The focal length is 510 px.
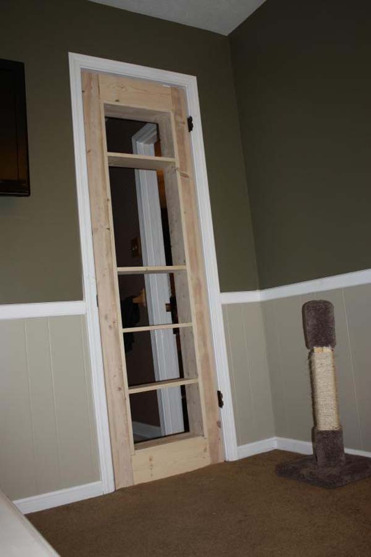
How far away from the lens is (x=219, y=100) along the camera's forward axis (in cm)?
321

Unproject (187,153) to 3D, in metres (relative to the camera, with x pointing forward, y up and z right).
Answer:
(3.03, 0.74, 0.01)

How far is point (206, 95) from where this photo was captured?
3.16 meters

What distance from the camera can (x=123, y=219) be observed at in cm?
388

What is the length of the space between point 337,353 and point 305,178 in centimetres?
95

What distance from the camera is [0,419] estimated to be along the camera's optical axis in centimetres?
228

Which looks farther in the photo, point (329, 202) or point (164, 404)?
point (164, 404)

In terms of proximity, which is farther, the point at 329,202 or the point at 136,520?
the point at 329,202

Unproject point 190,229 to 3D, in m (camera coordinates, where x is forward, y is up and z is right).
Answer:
(2.96, 0.28, 0.03)

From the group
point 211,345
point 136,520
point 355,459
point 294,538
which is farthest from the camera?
point 211,345

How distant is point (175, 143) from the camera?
2.99 meters

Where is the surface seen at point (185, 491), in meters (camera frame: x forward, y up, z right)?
(2.36, -0.98, 0.00)

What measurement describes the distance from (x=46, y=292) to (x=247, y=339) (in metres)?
1.20

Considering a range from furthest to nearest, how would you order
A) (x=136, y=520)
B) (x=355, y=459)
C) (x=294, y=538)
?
(x=355, y=459) > (x=136, y=520) > (x=294, y=538)

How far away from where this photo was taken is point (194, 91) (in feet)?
10.2

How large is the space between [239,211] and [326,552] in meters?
2.01

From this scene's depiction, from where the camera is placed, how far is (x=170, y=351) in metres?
3.44

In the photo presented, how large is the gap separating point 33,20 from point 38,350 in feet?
5.53

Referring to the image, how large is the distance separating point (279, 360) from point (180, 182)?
3.86 ft

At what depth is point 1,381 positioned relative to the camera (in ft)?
7.54

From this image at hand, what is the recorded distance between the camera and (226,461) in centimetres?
282

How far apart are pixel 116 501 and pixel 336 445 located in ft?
3.37

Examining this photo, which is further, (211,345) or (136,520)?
(211,345)
